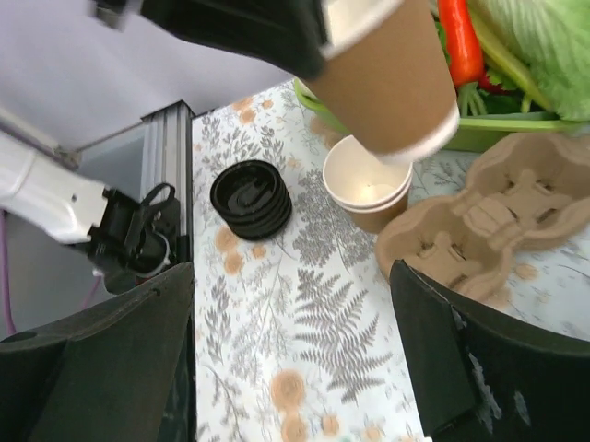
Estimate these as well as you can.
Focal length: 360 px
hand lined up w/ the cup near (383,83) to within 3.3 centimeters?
No.
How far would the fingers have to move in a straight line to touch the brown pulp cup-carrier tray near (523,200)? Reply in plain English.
About 32.0 centimeters from the brown pulp cup-carrier tray.
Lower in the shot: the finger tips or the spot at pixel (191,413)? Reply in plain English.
The spot at pixel (191,413) is lower in the shot.
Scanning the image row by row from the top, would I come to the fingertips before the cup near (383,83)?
No.
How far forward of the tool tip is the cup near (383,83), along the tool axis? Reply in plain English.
The cup near (383,83): 9.1 centimeters.
